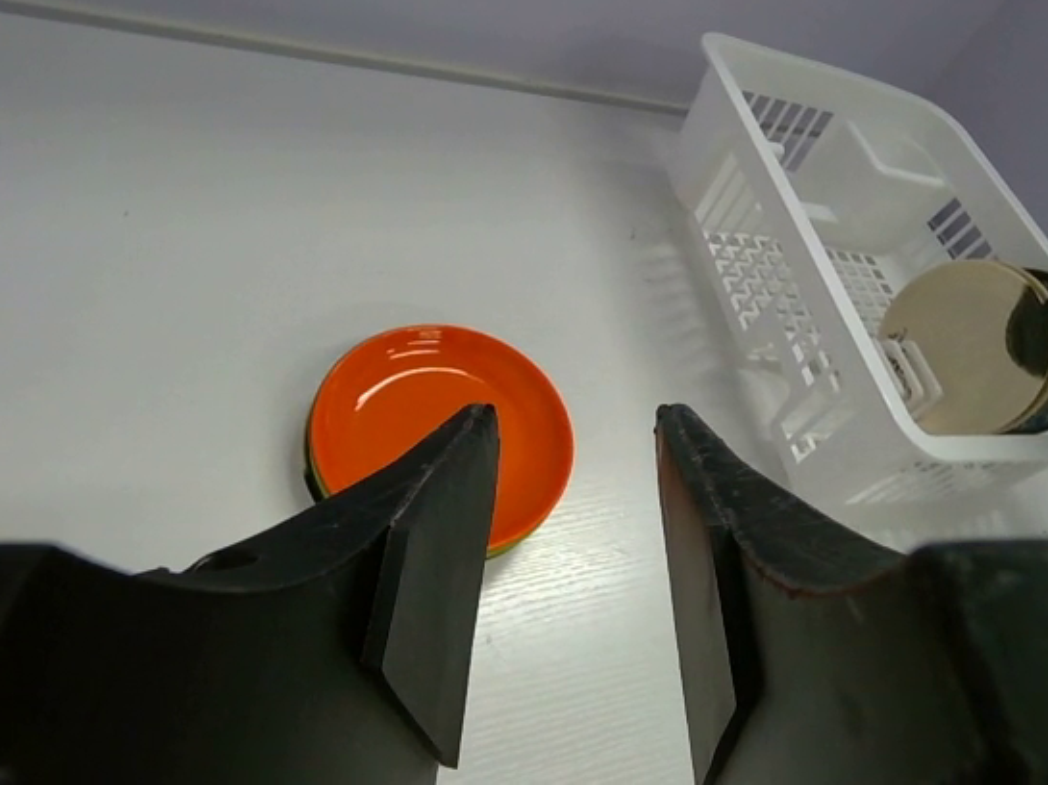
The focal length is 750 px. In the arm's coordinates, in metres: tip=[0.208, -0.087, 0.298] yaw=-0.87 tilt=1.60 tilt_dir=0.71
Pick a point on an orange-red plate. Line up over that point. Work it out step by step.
Orange-red plate: pixel (412, 376)
Where the gripper would land: (352, 744)
Error right in the picture ≈ -0.008 m (as if seen from straight overhead; perspective puts the point's pixel right of the landing spot)
Error up in the picture ≈ 0.204 m
Picture right, in the arm's axes = (cos(yaw), sin(yaw)) = (cos(-0.87), sin(-0.87)) = (0.645, -0.764)
Picture up, in the arm's axes = (-sin(yaw), cos(yaw)) = (0.764, 0.645)
Move = error right × picture right + error up × picture up = -0.008 × (0.645, -0.764) + 0.204 × (0.764, 0.645) = (0.151, 0.138) m
Target = tip + move = (0.208, -0.087) + (0.151, 0.138) = (0.359, 0.051) m
Distance to move = √(0.151² + 0.138²) = 0.205 m
Lined up before the move (within 0.02 m)? 0.205 ≥ 0.02, so no
